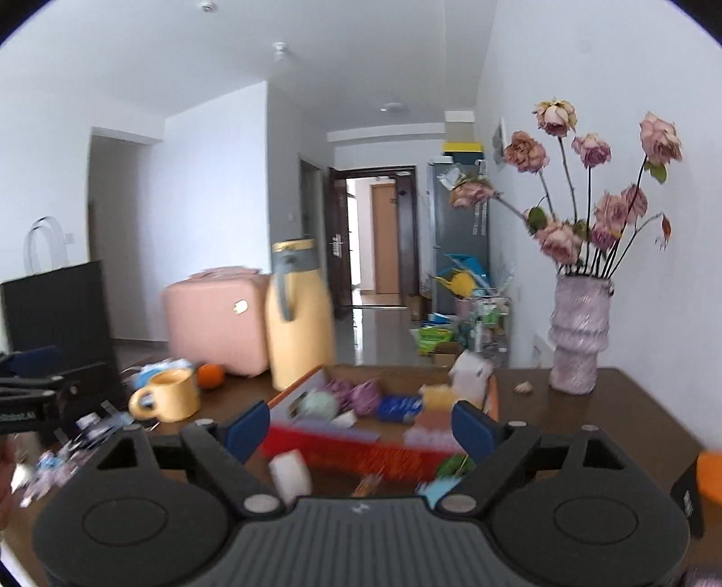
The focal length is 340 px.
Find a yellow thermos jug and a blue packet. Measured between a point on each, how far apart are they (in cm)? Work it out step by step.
Yellow thermos jug: at (300, 316), depth ~ 65.2 cm
Blue packet: at (400, 407), depth ~ 55.8 cm
Gap in the image plane ~ 24.1 cm
Depth gap = 65.2 - 55.8 = 9.4 cm
Straight-line distance = sqrt(gap in the image plane**2 + depth gap**2) = sqrt(24.1**2 + 9.4**2) = 25.9 cm
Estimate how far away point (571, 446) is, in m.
0.077
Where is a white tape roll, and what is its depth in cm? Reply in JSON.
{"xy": [291, 474], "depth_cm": 35.7}
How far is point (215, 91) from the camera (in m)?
2.527
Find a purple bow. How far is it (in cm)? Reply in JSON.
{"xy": [357, 395], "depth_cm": 57.6}
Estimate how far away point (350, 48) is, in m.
2.072
